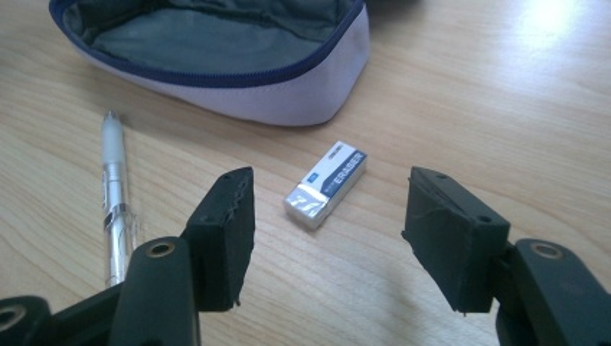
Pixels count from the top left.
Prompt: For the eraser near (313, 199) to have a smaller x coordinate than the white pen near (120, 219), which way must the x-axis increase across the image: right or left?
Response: left

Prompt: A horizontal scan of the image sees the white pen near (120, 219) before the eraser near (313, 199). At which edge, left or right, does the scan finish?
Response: right

